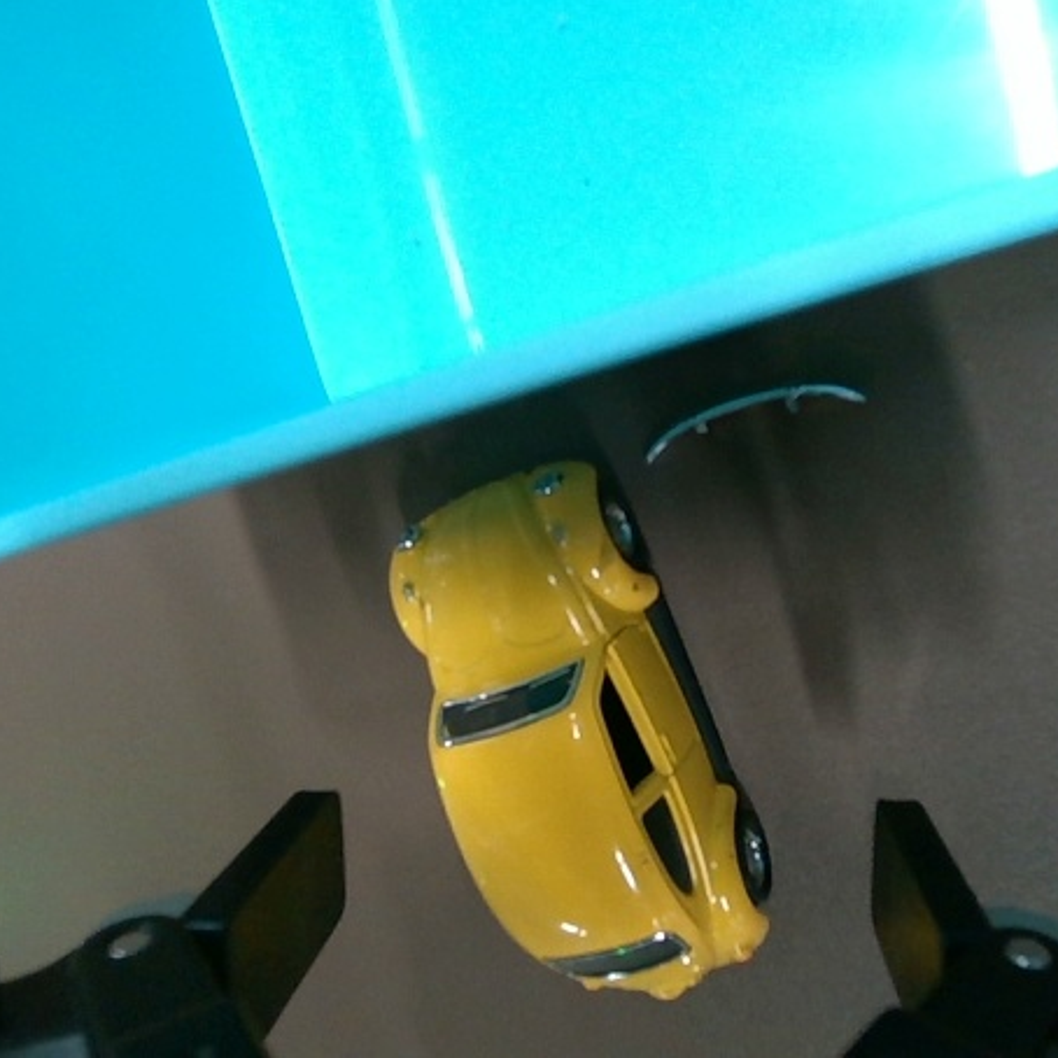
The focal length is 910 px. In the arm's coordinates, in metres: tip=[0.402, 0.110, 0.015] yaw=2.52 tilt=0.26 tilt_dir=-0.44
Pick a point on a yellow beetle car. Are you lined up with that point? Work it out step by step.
Yellow beetle car: pixel (604, 823)
Spot straight below the gripper: (610, 850)
Offset right in the picture ~ 0.002 m
Offset up in the picture ~ 0.010 m
Picture right, in the arm's axes = (cos(yaw), sin(yaw)) = (cos(2.52), sin(2.52)) = (-0.813, 0.582)
Picture up, in the arm's axes = (-sin(yaw), cos(yaw)) = (-0.582, -0.813)
Move = offset right * picture right + offset up * picture up = 0.002 * (-0.813, 0.582) + 0.010 * (-0.582, -0.813) = (-0.007, -0.007) m
Goal = tip + move = (0.402, 0.110) + (-0.007, -0.007) = (0.395, 0.103) m
Distance to move = sqrt((-0.007)**2 + (-0.007)**2) = 0.010 m
Lined up (within 0.02 m)? 0.010 < 0.02, so yes
